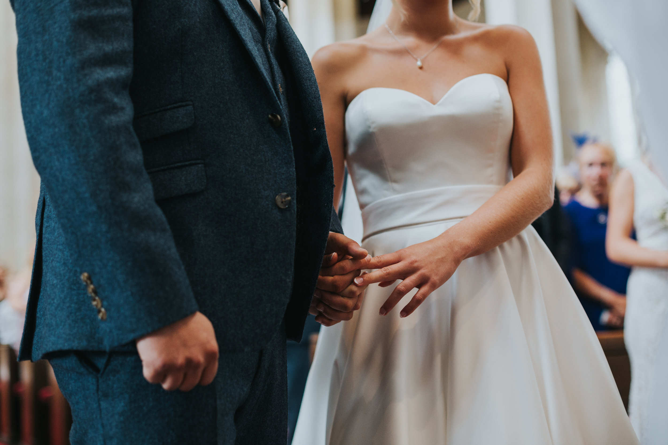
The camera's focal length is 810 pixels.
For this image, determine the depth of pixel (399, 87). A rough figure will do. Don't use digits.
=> One hundred sixty-four centimetres
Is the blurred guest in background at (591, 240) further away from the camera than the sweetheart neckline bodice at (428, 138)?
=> Yes
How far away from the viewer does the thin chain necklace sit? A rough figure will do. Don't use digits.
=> One hundred sixty-nine centimetres
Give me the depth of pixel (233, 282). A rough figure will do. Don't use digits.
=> One hundred sixteen centimetres
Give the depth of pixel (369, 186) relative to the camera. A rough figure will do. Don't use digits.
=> One hundred sixty-five centimetres
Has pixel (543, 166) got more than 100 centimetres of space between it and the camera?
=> Yes
